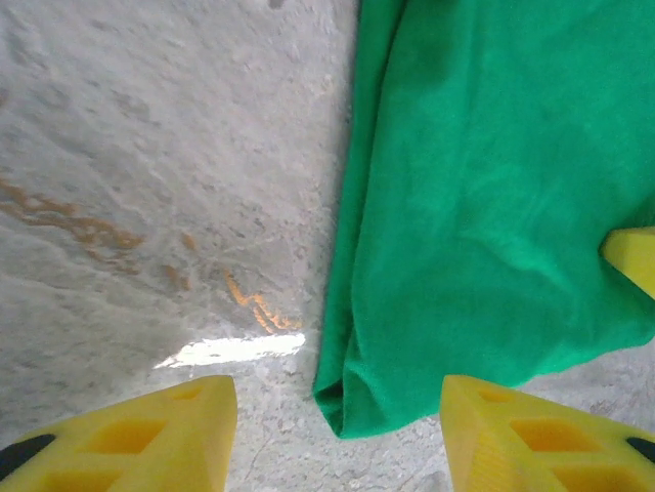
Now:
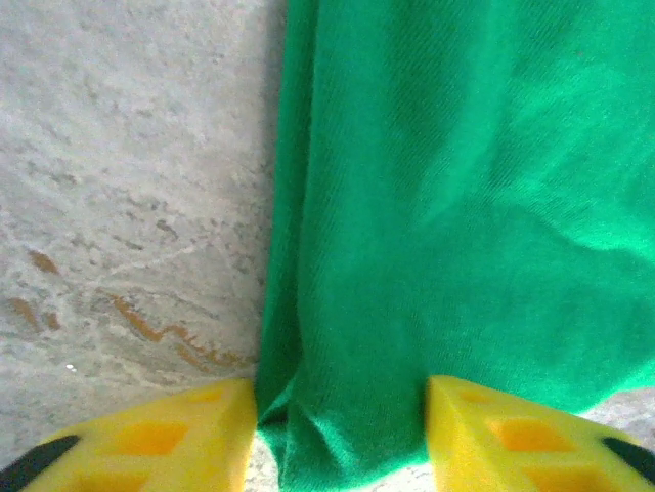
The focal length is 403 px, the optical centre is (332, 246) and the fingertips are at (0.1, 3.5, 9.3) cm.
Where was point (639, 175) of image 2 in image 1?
[536, 222]
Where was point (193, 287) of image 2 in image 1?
[270, 266]
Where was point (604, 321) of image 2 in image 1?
[530, 319]
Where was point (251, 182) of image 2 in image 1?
[309, 197]
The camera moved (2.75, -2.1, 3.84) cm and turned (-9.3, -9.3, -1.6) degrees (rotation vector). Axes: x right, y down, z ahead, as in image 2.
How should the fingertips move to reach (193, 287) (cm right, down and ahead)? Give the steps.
In image 1: (270, 266)
Lens distortion: small
Without the rotation = (270, 266) rotated by (9.3, 9.3, 1.6) degrees = (336, 200)
Parallax in x = 336 - 193 = 143 px
Pixels from centre = 336 - 332 = 4 px
Depth = (focal length * move right - pixels from centre * move ahead) / parallax = (403 * 2.75 - 4 * 3.84) / 143 = (1108.25 - 15.36) / 143 = 1092.89 / 143 = 7.6 cm
Right of the camera = (x - centre x) * depth / focal length = (193 - 332) * 7.6 / 403 = -2.6 cm
Down from the camera = (y - centre y) * depth / focal length = (287 - 246) * 7.6 / 403 = 0.8 cm
Offset = (right, down, depth) - fingertips = (-2.6, 0.8, 7.6) - (0.1, 3.5, 9.3) = (-2.7, -2.7, -1.7) cm
Is that point where the fingertips would close? no
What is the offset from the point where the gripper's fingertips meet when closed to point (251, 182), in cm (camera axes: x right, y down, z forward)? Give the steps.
In image 1: (309, 197)
Lens distortion: small
Without the rotation = (309, 197) rotated by (9.3, 9.3, 1.6) degrees = (377, 128)
Parallax in x = 377 - 251 = 126 px
Pixels from centre = 377 - 332 = 45 px
Depth = (focal length * move right - pixels from centre * move ahead) / parallax = (403 * 2.75 - 45 * 3.84) / 126 = (1108.25 - 172.8) / 126 = 935.45 / 126 = 7.4 cm
Right of the camera = (x - centre x) * depth / focal length = (251 - 332) * 7.4 / 403 = -1.5 cm
Down from the camera = (y - centre y) * depth / focal length = (182 - 246) * 7.4 / 403 = -1.2 cm
Offset = (right, down, depth) - fingertips = (-1.5, -1.2, 7.4) - (0.1, 3.5, 9.3) = (-1.6, -4.7, -1.9) cm
Is that point where the fingertips would close? no
